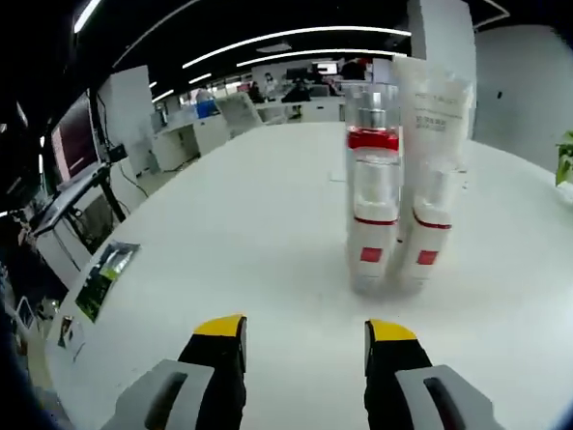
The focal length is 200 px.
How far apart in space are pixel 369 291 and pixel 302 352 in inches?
3.14

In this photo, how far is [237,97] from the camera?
1.481m

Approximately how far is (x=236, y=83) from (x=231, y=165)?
551.9cm

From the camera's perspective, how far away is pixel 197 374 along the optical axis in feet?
0.167

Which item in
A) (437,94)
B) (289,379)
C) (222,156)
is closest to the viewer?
(437,94)

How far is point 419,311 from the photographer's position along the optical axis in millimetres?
136

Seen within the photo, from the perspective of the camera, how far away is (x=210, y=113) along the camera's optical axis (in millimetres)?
2433

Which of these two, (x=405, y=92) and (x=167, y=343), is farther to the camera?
(x=167, y=343)

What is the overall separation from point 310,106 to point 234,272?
7.053 feet

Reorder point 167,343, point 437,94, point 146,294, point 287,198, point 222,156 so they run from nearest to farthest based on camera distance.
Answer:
1. point 437,94
2. point 167,343
3. point 146,294
4. point 287,198
5. point 222,156

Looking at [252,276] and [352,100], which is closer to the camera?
[352,100]

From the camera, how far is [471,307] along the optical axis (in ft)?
0.389

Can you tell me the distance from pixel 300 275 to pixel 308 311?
4.1cm

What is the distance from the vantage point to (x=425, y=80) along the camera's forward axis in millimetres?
87

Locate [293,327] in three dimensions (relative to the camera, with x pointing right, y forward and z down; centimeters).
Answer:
(0.4, 15.1, 9.2)

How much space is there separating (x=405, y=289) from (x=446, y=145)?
0.424 ft

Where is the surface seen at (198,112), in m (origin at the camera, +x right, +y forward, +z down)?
(-1.251, 2.421, -1.438)

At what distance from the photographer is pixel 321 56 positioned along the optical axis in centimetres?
397.4

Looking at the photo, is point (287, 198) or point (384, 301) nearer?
point (384, 301)

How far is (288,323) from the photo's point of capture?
0.509 ft

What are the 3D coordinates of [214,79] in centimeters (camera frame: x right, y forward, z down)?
(-202.9, 446.7, -371.1)

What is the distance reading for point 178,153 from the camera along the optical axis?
3.184 metres

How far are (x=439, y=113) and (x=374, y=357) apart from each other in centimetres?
14.5
